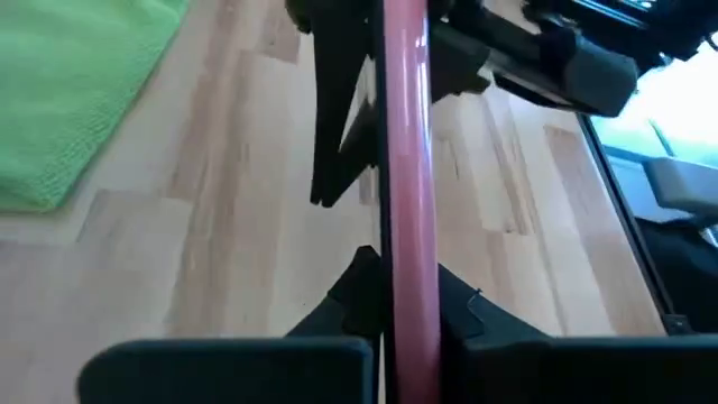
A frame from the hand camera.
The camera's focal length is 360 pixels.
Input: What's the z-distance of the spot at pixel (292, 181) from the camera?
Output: ~21.4 centimeters
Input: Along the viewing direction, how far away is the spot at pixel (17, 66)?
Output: ~19.0 centimeters
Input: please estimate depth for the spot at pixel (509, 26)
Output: ~12.8 centimeters
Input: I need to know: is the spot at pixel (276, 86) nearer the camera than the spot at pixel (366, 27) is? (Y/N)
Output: N
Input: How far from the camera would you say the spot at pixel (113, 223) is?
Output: ~16.9 centimeters
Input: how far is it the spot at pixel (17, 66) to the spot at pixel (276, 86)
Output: ~13.7 centimeters
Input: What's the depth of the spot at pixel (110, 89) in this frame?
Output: ~19.6 centimeters
